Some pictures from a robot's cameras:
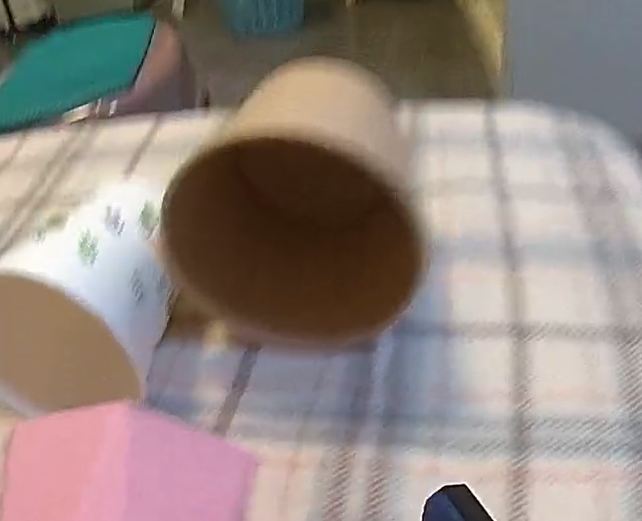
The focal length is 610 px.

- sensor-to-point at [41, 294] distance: 161 mm
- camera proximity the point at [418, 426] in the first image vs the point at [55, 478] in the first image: The point at [55, 478] in the first image
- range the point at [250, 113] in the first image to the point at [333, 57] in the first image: 1705 mm
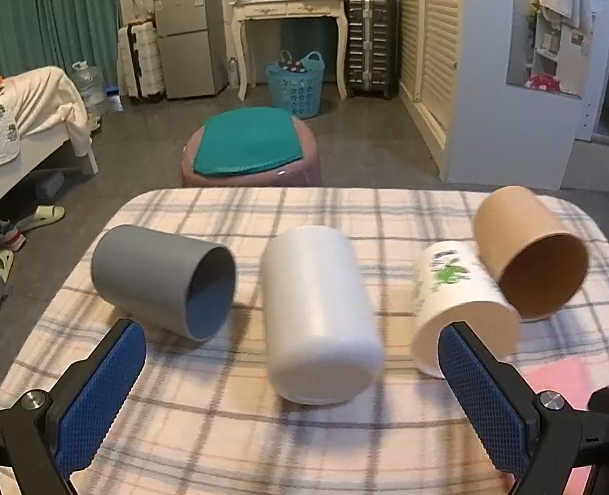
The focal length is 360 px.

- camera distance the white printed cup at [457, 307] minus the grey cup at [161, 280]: -31 mm
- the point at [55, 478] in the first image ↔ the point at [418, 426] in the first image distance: 119 mm
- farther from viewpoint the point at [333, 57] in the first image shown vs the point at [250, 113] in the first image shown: The point at [333, 57] in the first image shown
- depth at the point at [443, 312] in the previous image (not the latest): 230 mm
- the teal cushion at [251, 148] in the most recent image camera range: 608 mm
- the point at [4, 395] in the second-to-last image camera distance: 194 mm
